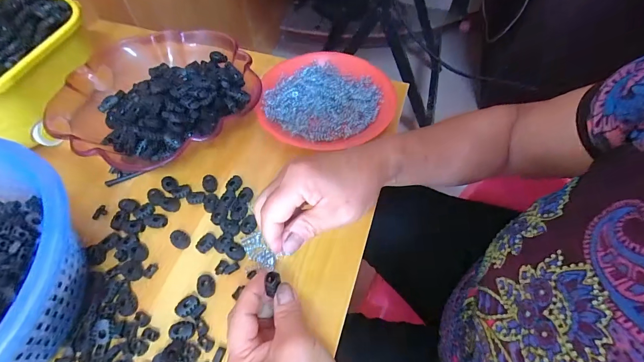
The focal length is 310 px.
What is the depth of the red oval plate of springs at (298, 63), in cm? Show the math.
Opposite edges: (256, 106), (396, 105)
True size ≈ 20.5 cm
Size in the image = sqrt((396 - 256)^2 + (106 - 105)^2) = 140 px
Depth = focal length * true size / size in the image = 310 * 20.5 / 140 = 45.4 cm
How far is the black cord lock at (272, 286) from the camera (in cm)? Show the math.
Opposite edges: (277, 272), (266, 295)
True size ≈ 2.1 cm
Size in the image = sqrt((277 - 266)^2 + (295 - 272)^2) = 25 px
Depth = focal length * true size / size in the image = 310 * 2.1 / 25 = 26.0 cm
